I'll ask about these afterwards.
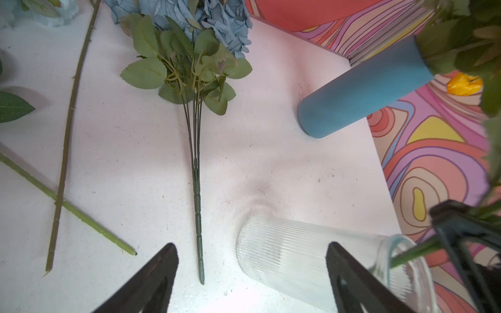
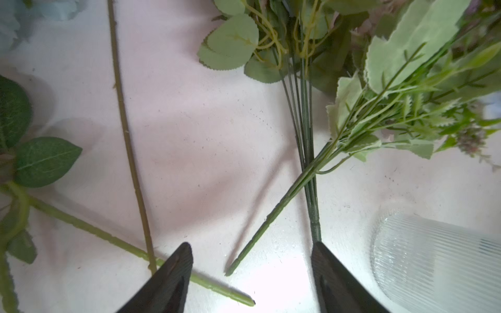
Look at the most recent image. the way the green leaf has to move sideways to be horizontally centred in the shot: right.
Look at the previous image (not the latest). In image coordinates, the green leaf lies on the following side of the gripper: left.
